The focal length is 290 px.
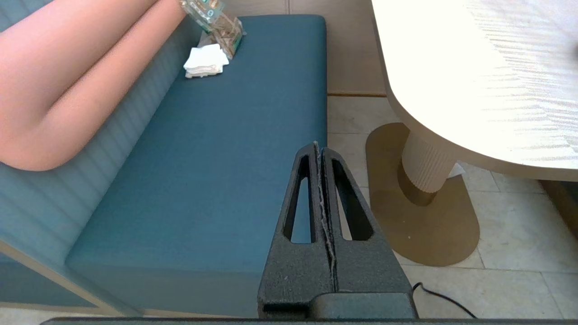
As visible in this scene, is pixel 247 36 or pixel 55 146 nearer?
pixel 55 146

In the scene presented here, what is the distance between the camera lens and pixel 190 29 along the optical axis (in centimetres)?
107.2

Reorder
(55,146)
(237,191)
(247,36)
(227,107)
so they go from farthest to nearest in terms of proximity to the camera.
1. (247,36)
2. (227,107)
3. (237,191)
4. (55,146)

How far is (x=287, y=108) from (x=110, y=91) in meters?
0.442

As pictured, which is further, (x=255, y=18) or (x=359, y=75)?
(x=359, y=75)

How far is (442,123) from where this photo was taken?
1.196ft

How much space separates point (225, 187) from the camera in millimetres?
676

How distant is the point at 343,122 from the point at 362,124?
9.7 cm

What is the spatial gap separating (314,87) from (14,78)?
2.302 ft

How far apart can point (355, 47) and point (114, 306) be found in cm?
145.2

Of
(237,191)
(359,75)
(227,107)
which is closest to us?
(237,191)

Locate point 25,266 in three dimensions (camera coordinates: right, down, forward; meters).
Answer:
(-0.530, 0.205, 0.587)

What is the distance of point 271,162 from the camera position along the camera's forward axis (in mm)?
721

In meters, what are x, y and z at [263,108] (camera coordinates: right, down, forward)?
(-0.076, -0.165, 0.867)

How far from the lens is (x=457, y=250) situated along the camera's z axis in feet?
3.341

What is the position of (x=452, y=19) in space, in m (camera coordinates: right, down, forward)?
(0.308, -0.275, 0.558)

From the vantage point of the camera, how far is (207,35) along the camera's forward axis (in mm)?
1111

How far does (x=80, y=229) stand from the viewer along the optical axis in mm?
636

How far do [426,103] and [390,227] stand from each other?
78.3cm

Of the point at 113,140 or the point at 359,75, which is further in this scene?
the point at 359,75

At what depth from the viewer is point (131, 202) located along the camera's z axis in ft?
2.186

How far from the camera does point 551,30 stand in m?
0.522

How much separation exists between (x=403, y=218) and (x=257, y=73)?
0.745 m
